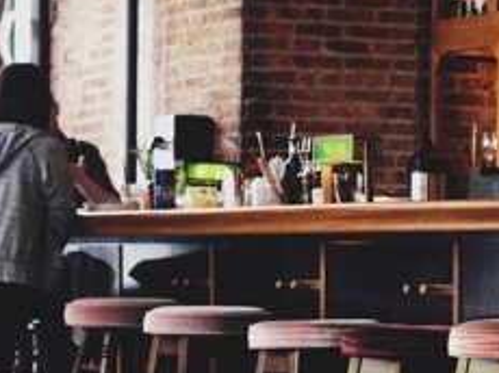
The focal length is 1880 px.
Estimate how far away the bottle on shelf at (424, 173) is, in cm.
675.4
